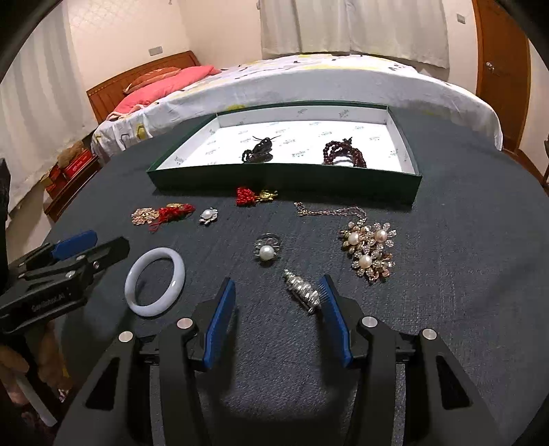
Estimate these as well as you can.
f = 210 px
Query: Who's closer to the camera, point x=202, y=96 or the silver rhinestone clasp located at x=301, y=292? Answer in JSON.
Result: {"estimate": "silver rhinestone clasp located at x=301, y=292"}
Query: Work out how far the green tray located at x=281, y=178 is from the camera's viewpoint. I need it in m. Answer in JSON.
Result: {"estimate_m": 0.194}
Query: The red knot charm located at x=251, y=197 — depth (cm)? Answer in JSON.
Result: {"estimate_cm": 20.2}
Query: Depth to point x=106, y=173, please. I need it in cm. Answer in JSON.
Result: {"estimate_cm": 42.5}
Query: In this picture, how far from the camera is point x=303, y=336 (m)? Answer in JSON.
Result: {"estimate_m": 0.119}
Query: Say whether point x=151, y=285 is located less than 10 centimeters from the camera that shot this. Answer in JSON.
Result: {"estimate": false}
